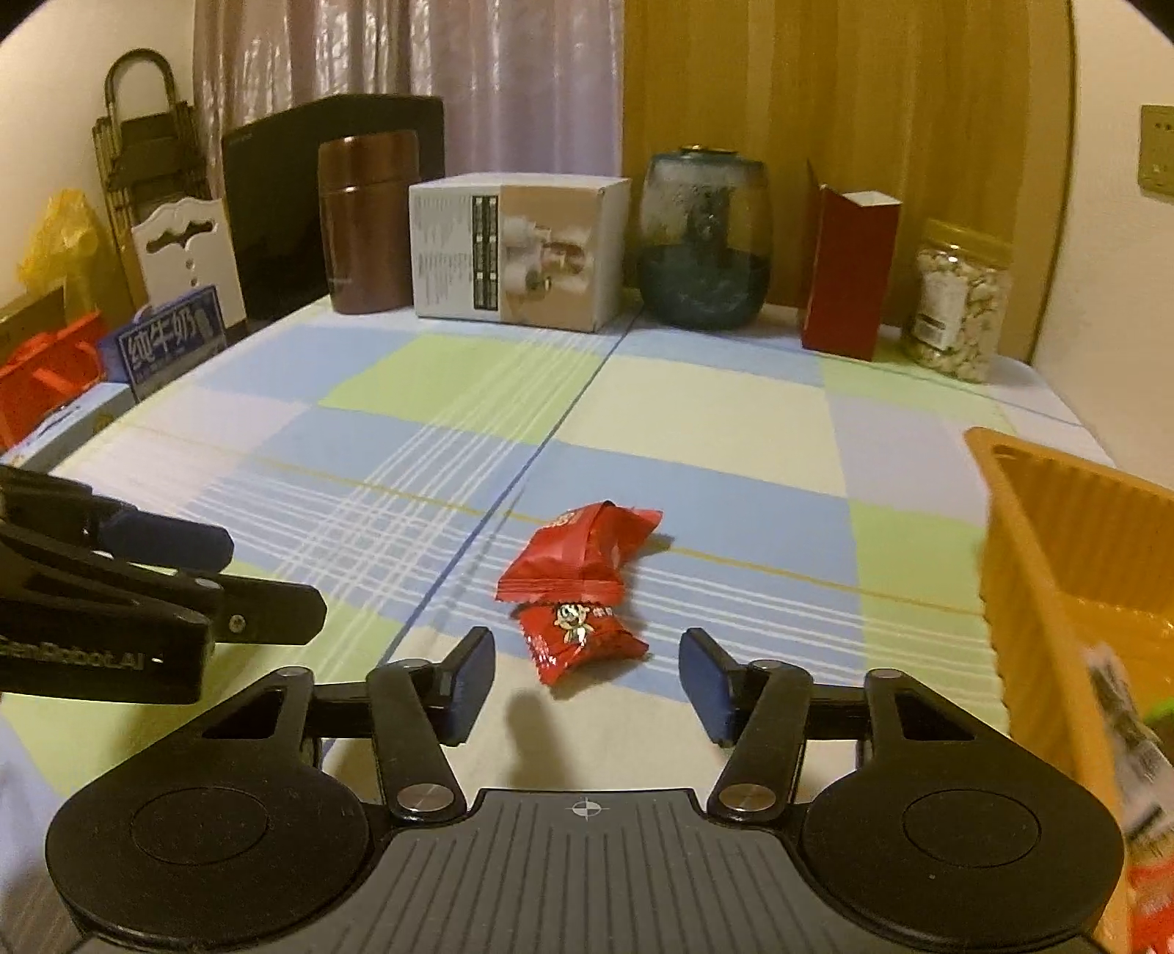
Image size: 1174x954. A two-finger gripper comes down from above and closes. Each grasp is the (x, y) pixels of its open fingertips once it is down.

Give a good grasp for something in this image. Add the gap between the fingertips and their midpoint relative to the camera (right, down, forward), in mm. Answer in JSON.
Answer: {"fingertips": [[475, 584], [649, 589]], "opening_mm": 68, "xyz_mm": [-10, 31, 213]}

